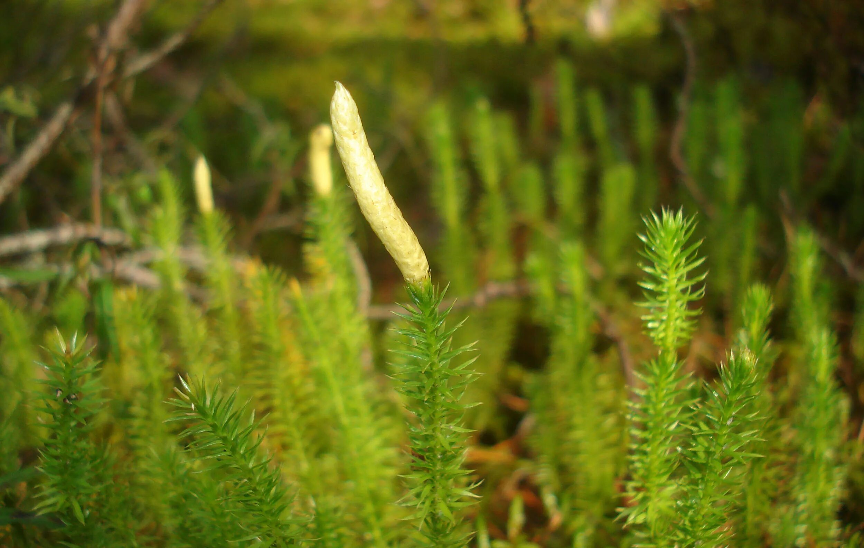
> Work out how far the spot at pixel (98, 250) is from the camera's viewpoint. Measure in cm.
About 20.1 centimetres.
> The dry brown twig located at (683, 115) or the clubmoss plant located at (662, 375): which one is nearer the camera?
The clubmoss plant.
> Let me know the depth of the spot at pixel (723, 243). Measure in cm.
About 22.1 centimetres.
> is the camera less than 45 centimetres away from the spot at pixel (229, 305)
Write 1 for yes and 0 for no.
1
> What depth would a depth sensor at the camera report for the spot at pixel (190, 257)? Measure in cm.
About 23.2 centimetres.
